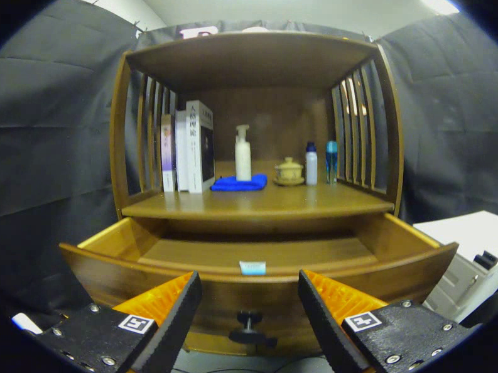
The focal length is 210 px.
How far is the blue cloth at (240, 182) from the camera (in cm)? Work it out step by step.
Real size ≈ 14.3 cm
Edge pixels: (212, 185), (266, 181)
Size in pixels = √((266 - 212)² + (185 - 181)²) = 54 px
Distance = focal length × real size / size in pixels = 210 × 14.3 / 54 = 55.6 cm
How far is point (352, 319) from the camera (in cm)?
6.2
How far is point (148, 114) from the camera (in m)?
0.446
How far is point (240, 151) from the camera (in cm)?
55.4
